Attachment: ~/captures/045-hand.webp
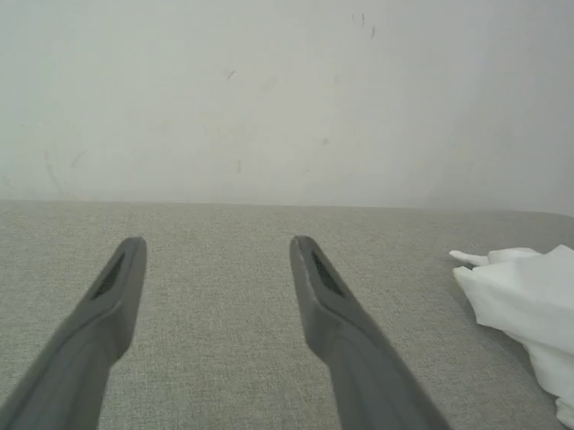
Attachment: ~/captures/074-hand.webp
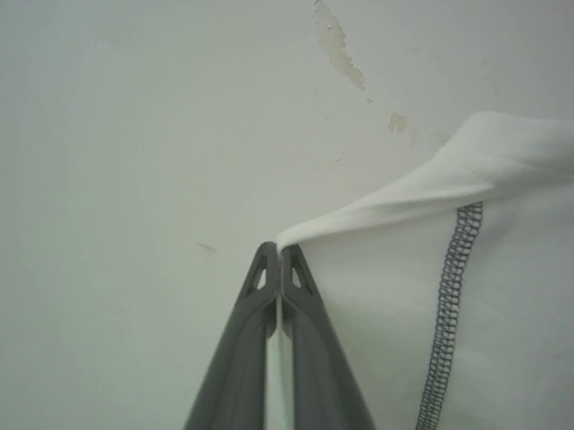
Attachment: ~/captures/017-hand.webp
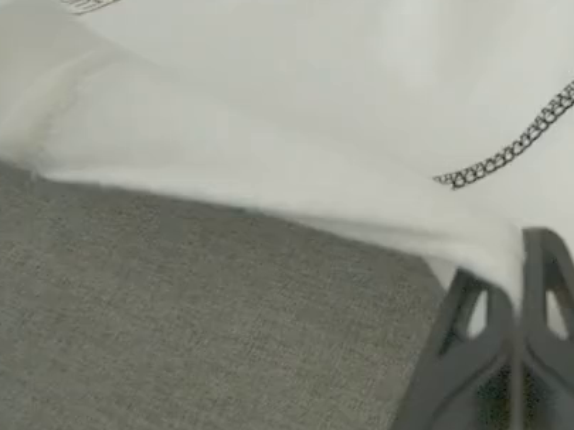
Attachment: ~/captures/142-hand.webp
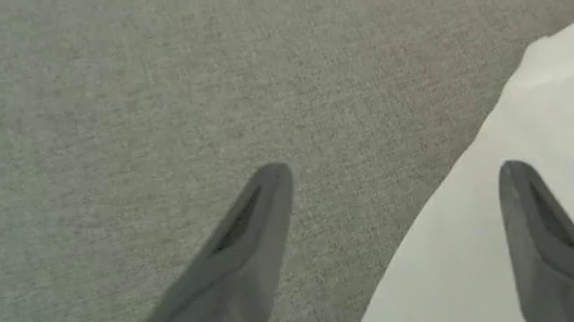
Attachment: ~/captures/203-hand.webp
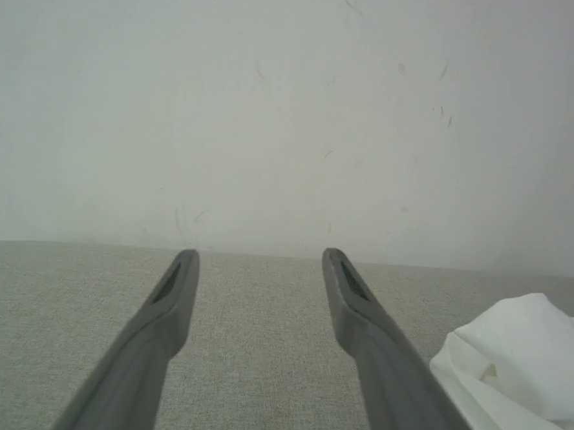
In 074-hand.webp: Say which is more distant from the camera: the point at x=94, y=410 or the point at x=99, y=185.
point at x=94, y=410
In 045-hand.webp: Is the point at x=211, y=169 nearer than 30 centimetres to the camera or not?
No
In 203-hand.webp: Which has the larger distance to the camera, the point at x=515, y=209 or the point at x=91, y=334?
point at x=515, y=209
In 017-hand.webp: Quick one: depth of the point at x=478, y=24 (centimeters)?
22.8
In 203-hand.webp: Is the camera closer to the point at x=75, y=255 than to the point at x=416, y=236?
Yes
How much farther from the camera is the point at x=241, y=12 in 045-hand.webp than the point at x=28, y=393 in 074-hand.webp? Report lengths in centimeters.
21.6
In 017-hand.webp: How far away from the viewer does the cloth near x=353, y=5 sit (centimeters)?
26.1
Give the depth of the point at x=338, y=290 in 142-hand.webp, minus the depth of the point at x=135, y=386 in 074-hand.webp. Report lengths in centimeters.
-5.1
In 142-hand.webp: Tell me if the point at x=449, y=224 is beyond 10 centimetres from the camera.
Yes
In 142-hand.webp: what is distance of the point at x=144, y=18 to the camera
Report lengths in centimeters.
23.1
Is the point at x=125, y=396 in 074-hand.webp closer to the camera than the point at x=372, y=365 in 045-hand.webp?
No
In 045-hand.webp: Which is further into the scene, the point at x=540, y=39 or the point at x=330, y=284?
point at x=540, y=39
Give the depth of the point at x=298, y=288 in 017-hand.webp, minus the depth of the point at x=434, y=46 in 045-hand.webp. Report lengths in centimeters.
-31.4
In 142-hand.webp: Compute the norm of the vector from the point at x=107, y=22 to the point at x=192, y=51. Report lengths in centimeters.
4.0
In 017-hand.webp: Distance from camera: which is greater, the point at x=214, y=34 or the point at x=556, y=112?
point at x=214, y=34
